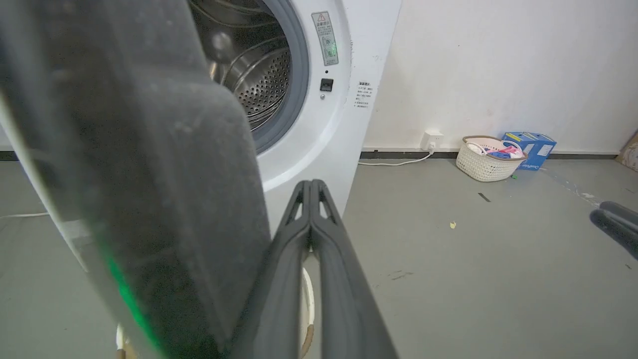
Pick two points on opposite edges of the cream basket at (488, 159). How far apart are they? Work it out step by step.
Physical size ≈ 28.2 cm
Edges: (459, 150), (516, 168)
Size in pixels = √((516 − 459)² + (168 − 150)²) = 60 px
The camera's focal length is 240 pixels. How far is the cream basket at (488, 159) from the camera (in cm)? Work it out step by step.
Depth = focal length × physical size / size in pixels = 240 × 28.2 / 60 = 112.8 cm
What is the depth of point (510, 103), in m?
1.206
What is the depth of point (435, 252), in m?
0.775
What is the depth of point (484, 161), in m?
1.115
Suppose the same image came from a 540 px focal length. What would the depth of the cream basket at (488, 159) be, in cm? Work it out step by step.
Depth = focal length × physical size / size in pixels = 540 × 28.2 / 60 = 253.8 cm
